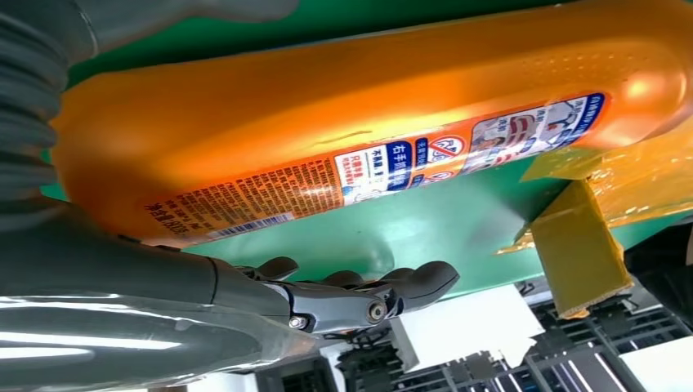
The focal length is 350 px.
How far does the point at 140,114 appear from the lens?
0.09 m

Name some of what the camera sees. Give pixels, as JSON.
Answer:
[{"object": "orange bottle", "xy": [343, 131]}]
